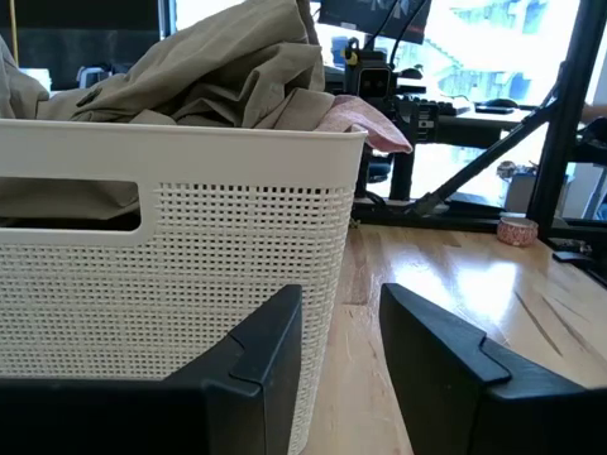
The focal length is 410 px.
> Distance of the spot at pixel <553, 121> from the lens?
813 mm, roughly.
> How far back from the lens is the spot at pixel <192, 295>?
I'd estimate 205 mm.
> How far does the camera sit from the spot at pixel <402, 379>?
Depth: 88 mm.
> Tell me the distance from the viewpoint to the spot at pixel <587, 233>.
The camera is 830 mm from the spot at pixel <587, 233>.
